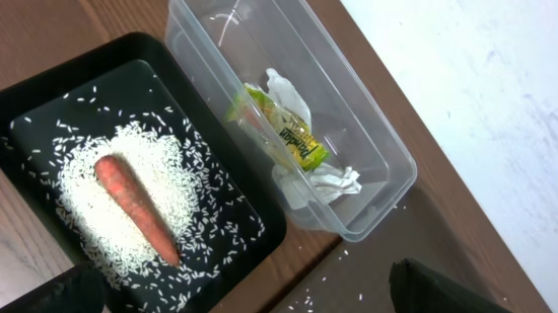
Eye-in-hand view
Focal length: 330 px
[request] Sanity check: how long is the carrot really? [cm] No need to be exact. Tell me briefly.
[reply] Estimated 13 cm.
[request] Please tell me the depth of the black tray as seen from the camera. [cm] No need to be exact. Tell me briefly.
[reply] Depth: 37 cm.
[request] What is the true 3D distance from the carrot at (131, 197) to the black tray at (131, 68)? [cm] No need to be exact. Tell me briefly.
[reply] I get 15 cm.
